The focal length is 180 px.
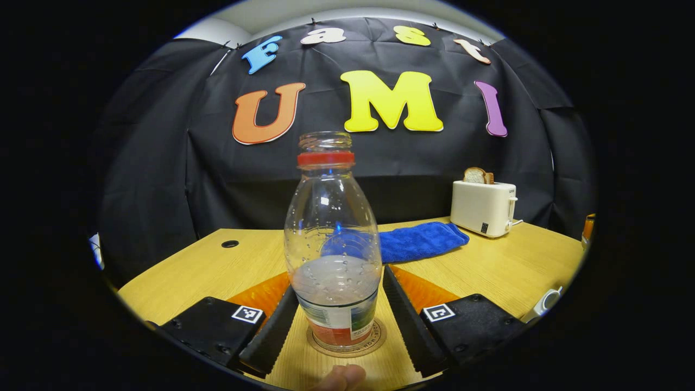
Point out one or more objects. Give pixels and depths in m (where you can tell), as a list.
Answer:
- folded blue cloth (421, 241): 0.343 m
- clear water bottle (332, 239)
- round coaster (376, 339)

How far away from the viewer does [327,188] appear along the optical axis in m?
0.086

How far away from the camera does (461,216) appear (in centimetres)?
43.7

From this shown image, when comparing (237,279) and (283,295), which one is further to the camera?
(237,279)

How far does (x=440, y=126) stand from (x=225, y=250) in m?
0.761

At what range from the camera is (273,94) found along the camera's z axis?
19.84 inches

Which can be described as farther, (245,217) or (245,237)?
(245,217)

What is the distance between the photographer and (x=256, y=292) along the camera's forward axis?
0.092 metres

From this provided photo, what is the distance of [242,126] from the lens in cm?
49.3

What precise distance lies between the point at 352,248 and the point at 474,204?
18.06 inches

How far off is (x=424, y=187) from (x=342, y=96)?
1.453ft

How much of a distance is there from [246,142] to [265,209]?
0.275 metres

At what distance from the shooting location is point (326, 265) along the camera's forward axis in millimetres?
81

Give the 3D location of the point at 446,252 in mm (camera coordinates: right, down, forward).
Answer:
(218, 138, 313)

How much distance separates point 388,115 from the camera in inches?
19.01

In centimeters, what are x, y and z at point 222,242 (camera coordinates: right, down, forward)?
(-35.4, 14.7, 38.2)

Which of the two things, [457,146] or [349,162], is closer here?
[349,162]

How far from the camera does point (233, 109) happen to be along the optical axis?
1.600 ft
